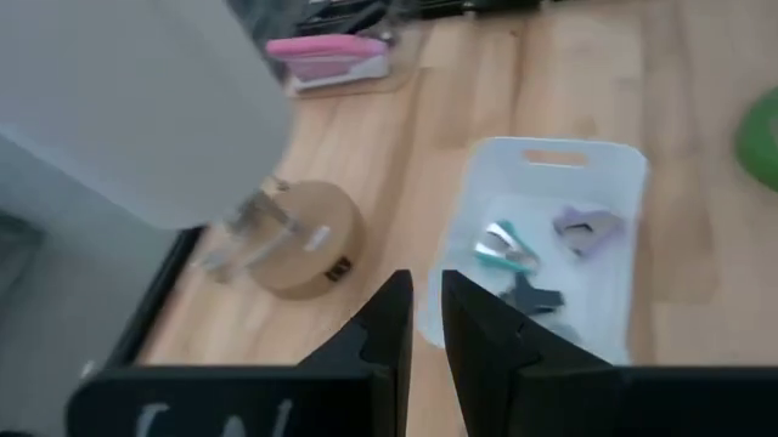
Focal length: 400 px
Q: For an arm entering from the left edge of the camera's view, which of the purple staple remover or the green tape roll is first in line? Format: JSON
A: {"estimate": "the purple staple remover"}
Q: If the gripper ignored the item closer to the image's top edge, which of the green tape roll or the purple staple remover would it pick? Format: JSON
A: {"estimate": "the purple staple remover"}
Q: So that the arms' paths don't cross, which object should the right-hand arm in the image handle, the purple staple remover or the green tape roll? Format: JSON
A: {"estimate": "the green tape roll"}
